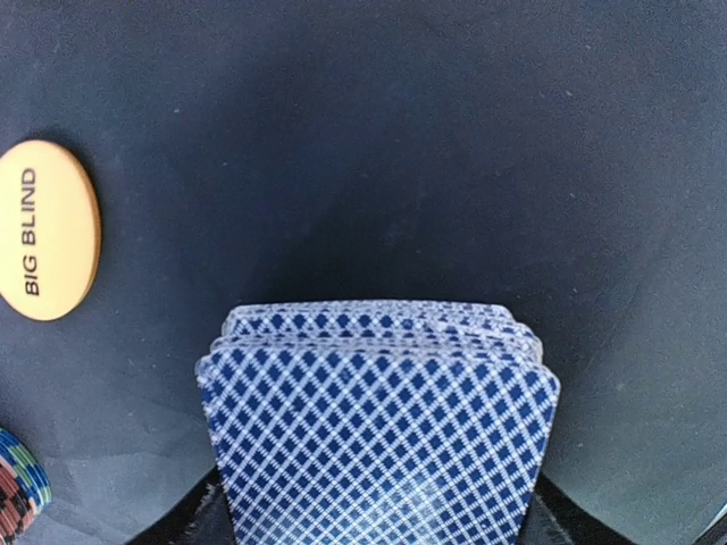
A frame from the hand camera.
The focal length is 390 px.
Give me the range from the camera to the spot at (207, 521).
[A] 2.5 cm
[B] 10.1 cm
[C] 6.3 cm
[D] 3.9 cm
C
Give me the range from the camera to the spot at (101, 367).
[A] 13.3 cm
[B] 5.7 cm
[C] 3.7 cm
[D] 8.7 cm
D
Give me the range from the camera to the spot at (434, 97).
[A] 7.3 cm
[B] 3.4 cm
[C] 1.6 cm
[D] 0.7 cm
A
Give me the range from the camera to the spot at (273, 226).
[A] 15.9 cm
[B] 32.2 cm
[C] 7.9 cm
C
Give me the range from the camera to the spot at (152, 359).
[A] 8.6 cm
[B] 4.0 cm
A
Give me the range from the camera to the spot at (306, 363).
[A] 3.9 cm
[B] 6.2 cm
B
